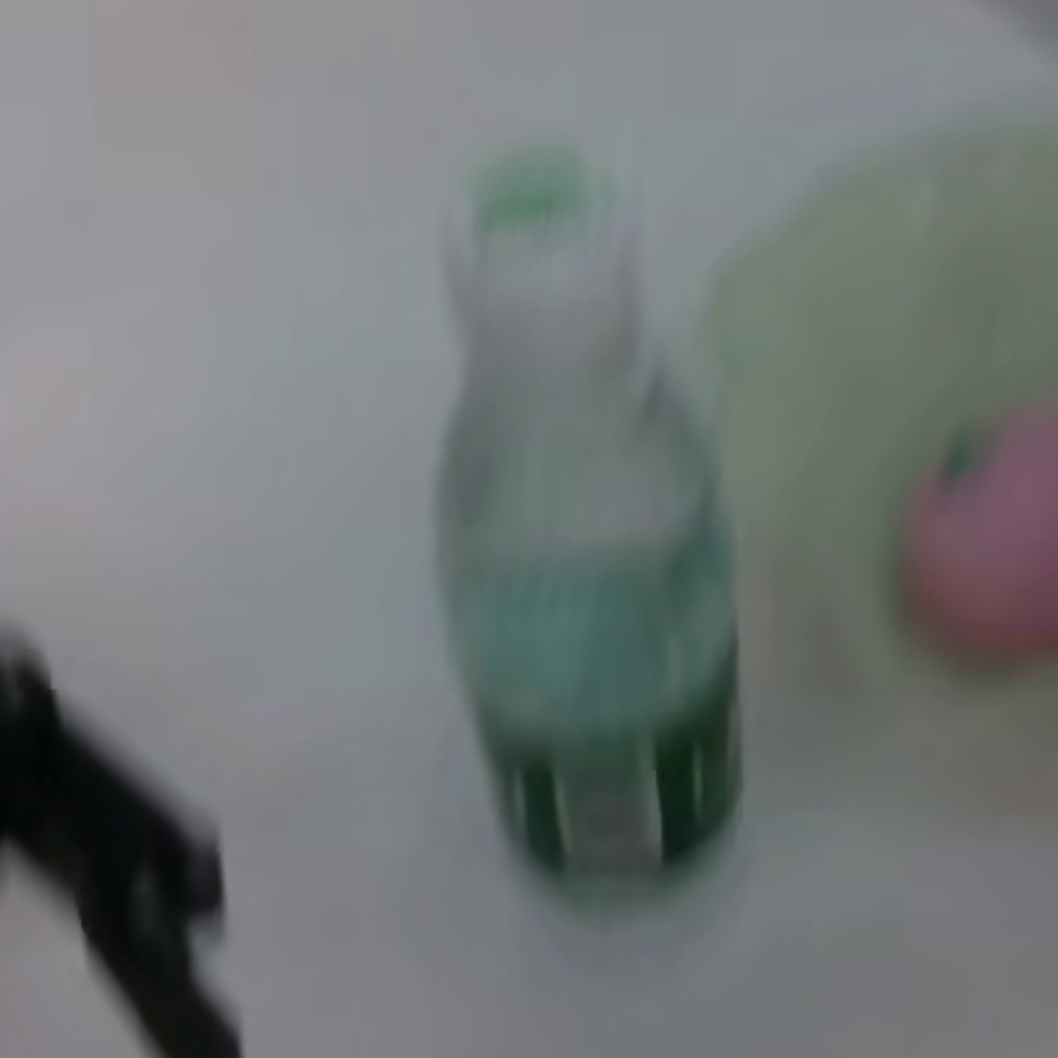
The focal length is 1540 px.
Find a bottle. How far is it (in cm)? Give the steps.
Pixel: (588, 639)
Endpoints: (438, 535), (720, 493)
Size in the image = √((720 - 438)² + (535 - 493)²) = 285 px
Actual size ≈ 5.7 cm
Depth = focal length × actual size / size in the image = 1540 × 5.7 / 285 = 30.8 cm
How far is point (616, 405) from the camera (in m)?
0.277
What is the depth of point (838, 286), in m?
0.467
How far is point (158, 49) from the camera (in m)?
0.660
